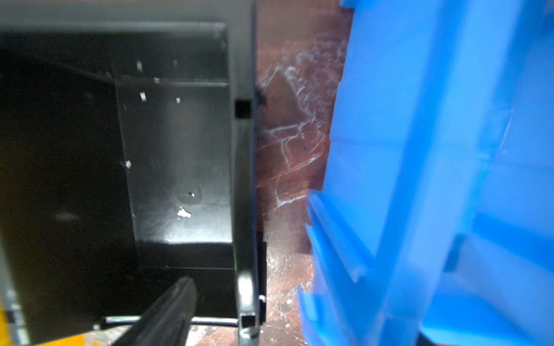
In the gripper's camera frame, the direction toward the black plastic bin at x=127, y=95 is up.
The fingertips would draw even with the black plastic bin after a forward move of 9 centimeters.
The arm's lateral step to align the jaws with the black plastic bin is 11 centimeters to the left.
